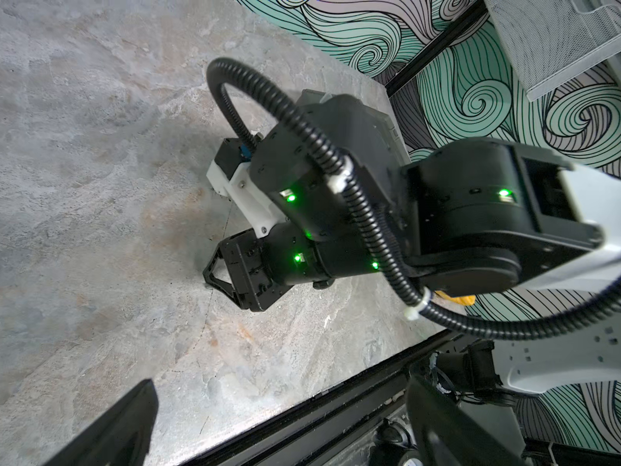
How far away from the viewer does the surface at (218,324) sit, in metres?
0.304 metres
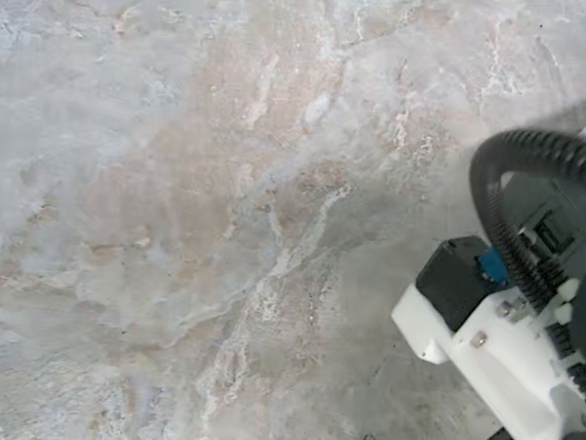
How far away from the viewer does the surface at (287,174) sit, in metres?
0.431 metres
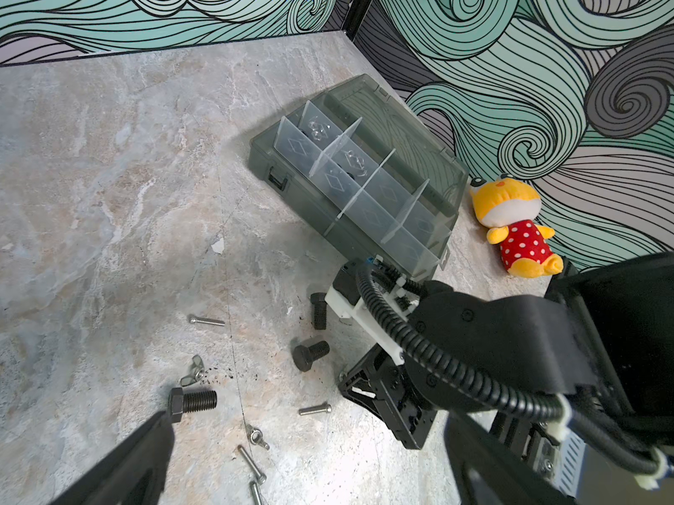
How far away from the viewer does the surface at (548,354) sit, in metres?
0.129 metres
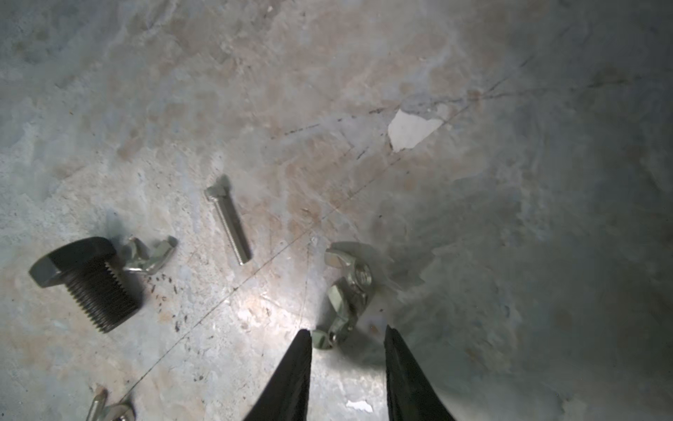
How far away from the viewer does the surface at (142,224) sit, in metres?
0.120 metres
